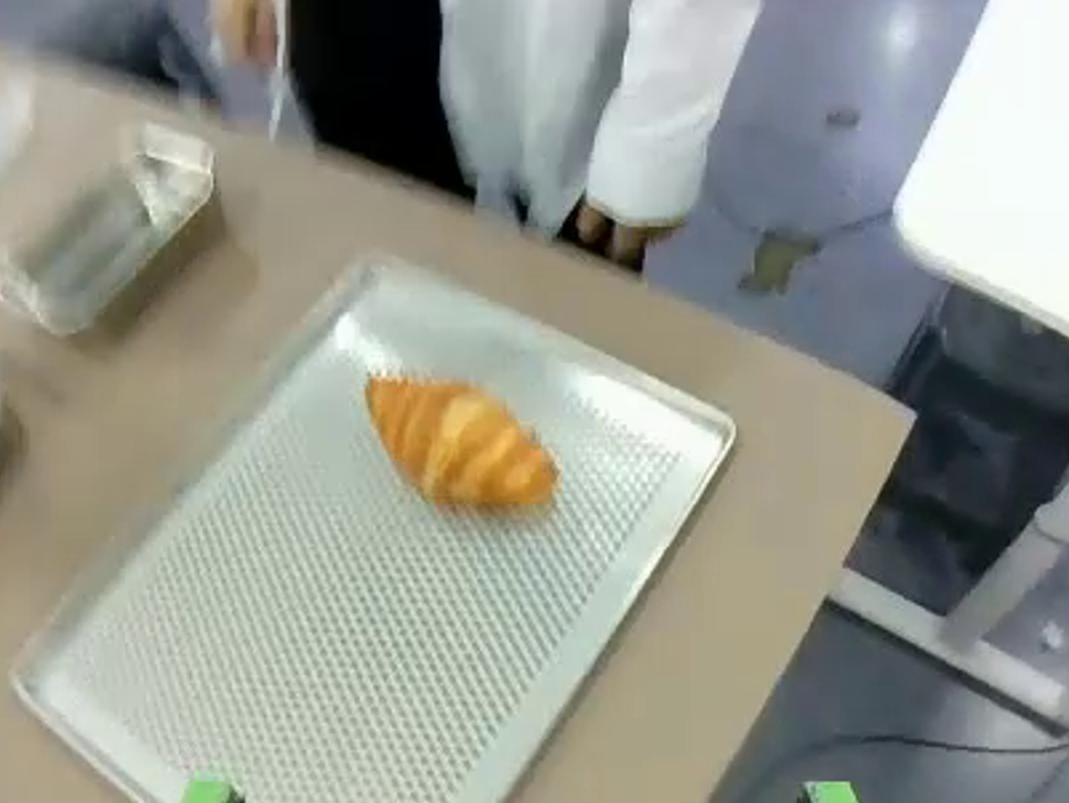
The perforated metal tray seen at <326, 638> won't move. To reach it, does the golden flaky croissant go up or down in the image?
down
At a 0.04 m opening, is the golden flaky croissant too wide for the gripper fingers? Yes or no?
yes
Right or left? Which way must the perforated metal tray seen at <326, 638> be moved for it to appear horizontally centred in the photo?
right
